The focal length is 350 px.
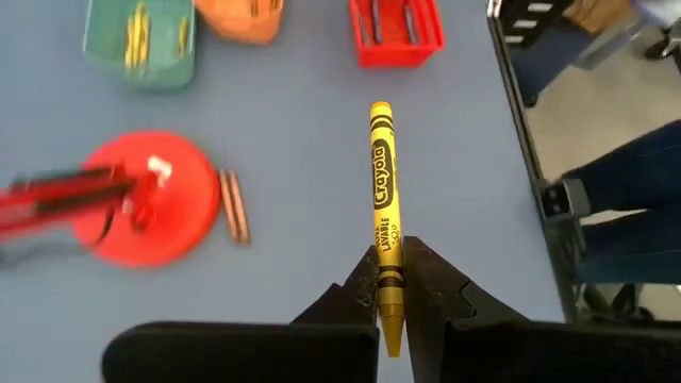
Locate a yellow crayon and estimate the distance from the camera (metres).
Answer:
[382,192], 0.107 metres

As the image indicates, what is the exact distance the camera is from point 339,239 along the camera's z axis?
1.313 feet

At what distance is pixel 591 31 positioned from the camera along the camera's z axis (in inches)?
39.46

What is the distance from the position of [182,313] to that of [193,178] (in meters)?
0.14

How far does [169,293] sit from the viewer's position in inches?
14.09

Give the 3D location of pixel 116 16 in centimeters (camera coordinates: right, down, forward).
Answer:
(-27.6, -21.7, 41.5)

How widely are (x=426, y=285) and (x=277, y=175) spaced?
35.6cm

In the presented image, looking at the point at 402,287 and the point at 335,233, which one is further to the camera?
the point at 335,233

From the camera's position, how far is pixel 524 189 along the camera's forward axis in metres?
0.46

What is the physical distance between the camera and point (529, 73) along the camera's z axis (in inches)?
37.38

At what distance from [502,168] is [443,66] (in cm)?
16.9

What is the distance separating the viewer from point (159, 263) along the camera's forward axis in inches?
14.05

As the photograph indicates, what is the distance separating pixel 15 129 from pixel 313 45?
1.192 ft

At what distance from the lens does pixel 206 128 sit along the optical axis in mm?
416

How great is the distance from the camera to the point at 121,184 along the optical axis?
0.917 ft

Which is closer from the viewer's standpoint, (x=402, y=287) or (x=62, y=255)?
(x=402, y=287)

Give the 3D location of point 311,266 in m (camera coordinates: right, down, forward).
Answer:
(-0.036, 0.080, 0.387)
